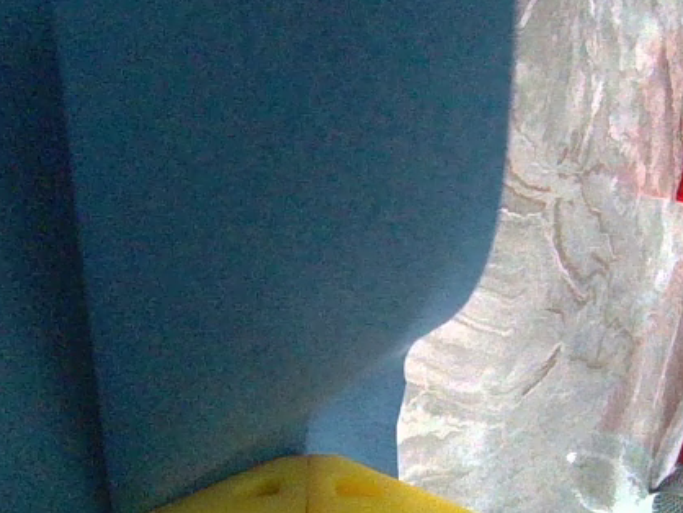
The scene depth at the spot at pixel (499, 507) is 7.0 in.
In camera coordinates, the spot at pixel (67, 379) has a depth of 2.4 in.
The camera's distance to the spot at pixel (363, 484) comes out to 3.2 in.
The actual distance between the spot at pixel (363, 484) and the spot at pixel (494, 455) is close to 3.6 in.
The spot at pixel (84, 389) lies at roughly 2.4 in from the camera.
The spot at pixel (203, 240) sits 2.6 in from the camera.
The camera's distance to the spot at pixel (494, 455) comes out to 6.4 in.
